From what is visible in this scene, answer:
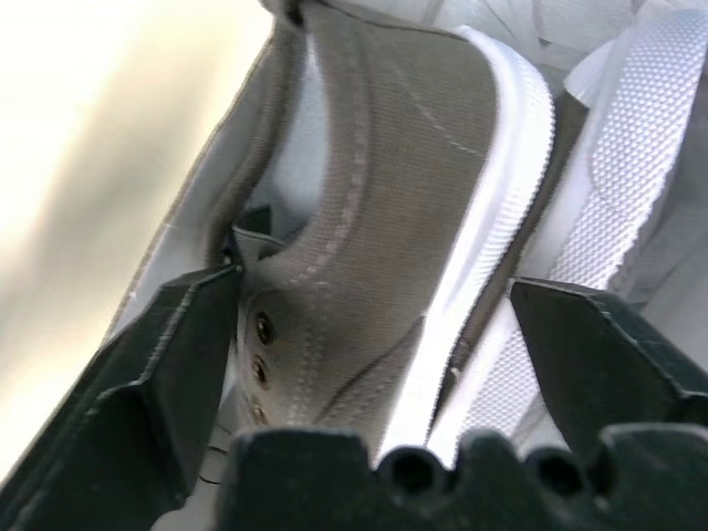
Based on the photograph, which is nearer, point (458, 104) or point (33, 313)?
point (458, 104)

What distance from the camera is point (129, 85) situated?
21.3cm

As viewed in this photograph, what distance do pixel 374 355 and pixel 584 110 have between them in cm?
7.1

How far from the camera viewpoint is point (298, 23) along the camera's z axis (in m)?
0.09

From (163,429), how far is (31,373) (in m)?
0.20

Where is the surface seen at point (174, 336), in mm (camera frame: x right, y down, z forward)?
(-26, 11, 65)

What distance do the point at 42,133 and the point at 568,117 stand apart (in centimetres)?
24.3

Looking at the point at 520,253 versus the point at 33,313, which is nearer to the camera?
the point at 520,253

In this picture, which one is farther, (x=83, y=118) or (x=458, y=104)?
(x=83, y=118)

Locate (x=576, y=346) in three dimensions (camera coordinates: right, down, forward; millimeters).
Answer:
(40, 15, 77)

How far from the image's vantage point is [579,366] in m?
0.08

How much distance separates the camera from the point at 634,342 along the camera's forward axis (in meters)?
0.07

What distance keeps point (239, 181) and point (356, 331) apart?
0.150 feet

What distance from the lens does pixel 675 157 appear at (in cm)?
9.1

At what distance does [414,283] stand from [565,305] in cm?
2.9

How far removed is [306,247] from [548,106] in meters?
0.06

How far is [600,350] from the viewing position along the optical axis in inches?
2.84

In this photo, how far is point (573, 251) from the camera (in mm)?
97

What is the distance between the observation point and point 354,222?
89 millimetres

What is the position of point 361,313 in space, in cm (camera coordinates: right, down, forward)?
(0.2, 1.1, 9.5)

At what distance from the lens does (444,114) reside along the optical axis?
9.0 centimetres
